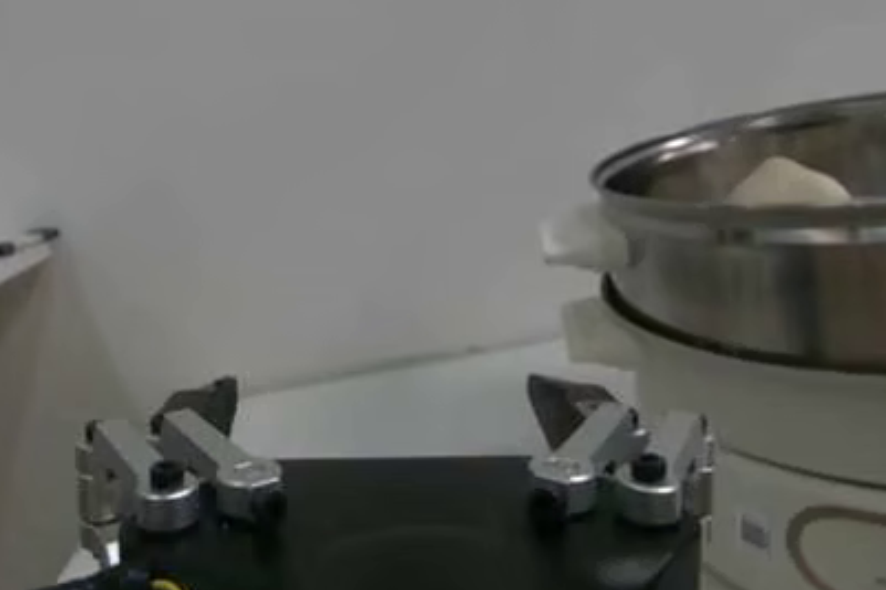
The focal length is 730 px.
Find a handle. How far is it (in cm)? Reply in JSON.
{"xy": [584, 244], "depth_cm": 40.5}
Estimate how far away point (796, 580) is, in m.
0.34
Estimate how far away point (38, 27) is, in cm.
72.4
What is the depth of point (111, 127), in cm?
74.0
